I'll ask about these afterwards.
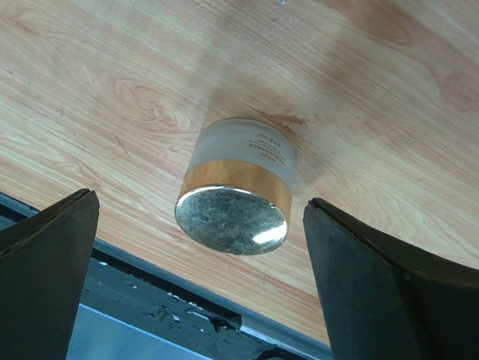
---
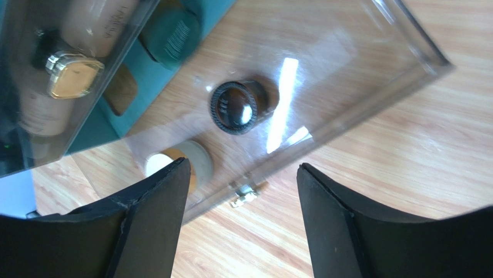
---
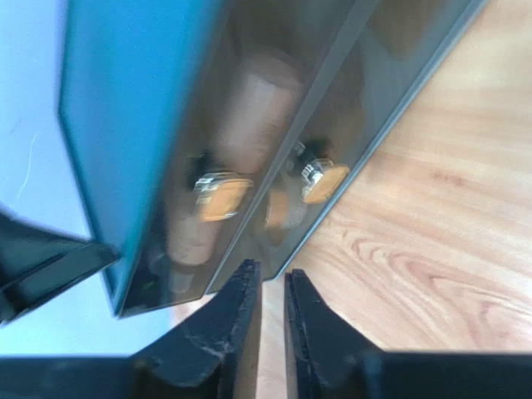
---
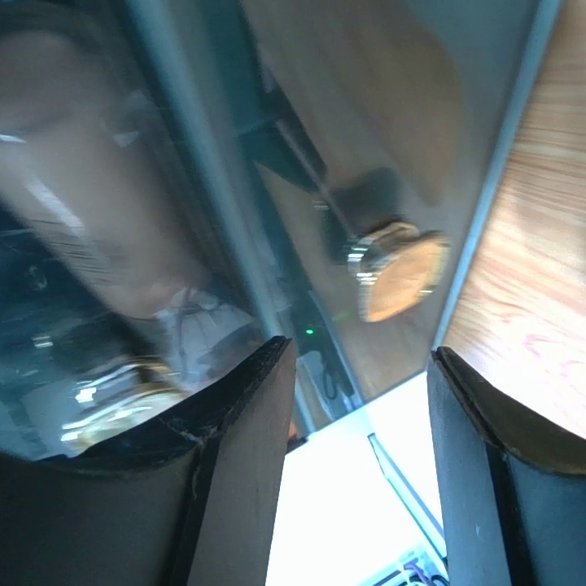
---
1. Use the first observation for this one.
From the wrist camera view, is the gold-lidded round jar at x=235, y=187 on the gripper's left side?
No
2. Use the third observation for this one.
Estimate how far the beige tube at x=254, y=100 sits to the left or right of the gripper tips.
Left 0.3 inches
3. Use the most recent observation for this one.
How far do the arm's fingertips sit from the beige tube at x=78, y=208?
Roughly 3.2 inches
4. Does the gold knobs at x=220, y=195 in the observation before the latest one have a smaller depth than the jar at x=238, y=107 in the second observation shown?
No
